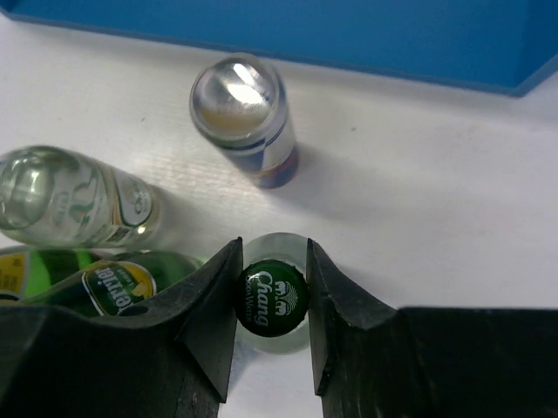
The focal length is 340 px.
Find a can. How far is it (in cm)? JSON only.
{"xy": [239, 108], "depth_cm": 16.6}
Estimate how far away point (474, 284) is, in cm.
28.0
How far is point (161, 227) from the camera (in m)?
0.31
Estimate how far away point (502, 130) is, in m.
0.29
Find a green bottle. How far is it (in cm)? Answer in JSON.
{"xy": [107, 286], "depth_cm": 18.1}
